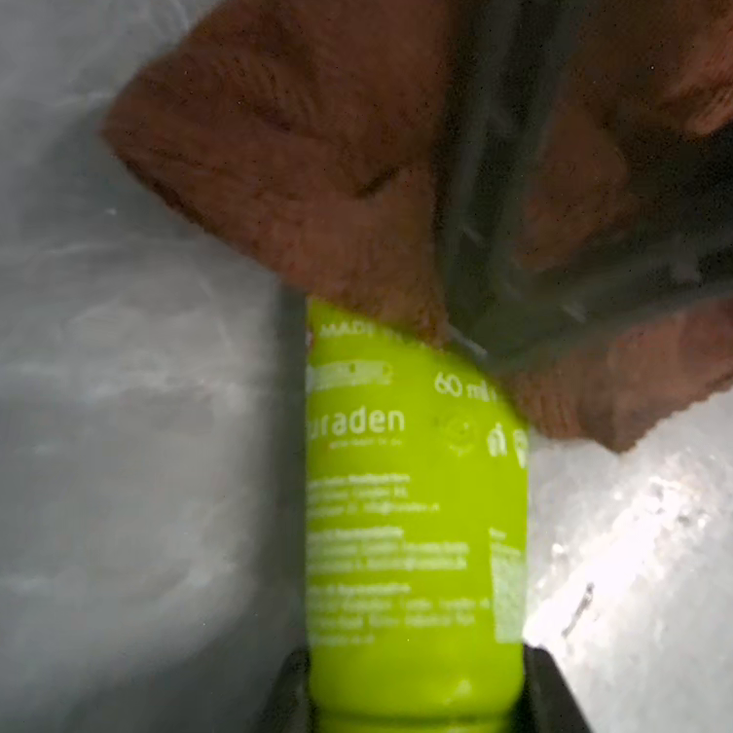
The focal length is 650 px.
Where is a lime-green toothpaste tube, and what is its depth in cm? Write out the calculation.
Pixel: (412, 427)
Edge pixels: (306, 596), (524, 596)
Size in the image = 524 − 306 = 218 px
Real size ≈ 3.0 cm
Distance = focal length × real size / size in the image = 650 × 3.0 / 218 = 8.9 cm
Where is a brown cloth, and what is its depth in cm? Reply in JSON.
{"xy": [281, 124], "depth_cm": 9.6}
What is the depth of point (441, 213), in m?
0.092
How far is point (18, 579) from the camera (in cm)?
9.3
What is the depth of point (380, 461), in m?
0.089
